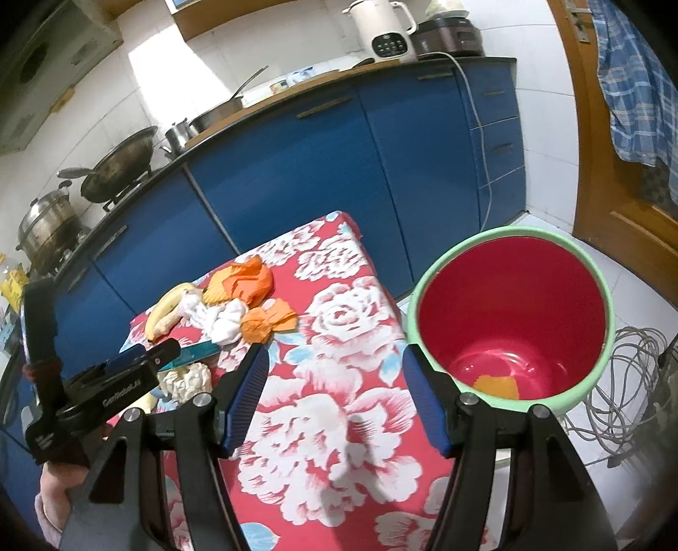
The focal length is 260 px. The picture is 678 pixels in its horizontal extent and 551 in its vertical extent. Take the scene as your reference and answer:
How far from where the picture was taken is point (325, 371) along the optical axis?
9.06 inches

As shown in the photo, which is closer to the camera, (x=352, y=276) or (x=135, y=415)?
(x=135, y=415)

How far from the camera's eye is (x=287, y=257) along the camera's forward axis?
16.43 inches

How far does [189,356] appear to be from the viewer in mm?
244

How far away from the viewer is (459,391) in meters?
0.078

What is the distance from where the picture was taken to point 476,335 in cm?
40.7

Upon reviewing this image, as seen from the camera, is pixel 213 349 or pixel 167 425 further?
pixel 213 349

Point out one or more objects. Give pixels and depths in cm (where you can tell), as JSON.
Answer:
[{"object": "orange scrap", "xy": [498, 386], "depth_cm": 35.0}, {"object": "wooden door", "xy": [615, 169]}]

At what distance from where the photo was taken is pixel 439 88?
597mm

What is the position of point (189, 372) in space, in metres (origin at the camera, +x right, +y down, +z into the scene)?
(-0.154, 0.096, 0.230)

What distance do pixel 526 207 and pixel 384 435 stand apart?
135.0 centimetres

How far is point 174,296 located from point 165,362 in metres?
0.299

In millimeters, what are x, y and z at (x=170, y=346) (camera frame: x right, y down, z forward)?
(-150, 59, 195)

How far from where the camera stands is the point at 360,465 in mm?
154

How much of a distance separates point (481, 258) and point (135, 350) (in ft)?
1.431

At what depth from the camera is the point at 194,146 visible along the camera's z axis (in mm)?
462

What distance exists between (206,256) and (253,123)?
35.8cm

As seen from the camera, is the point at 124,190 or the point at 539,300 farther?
the point at 124,190
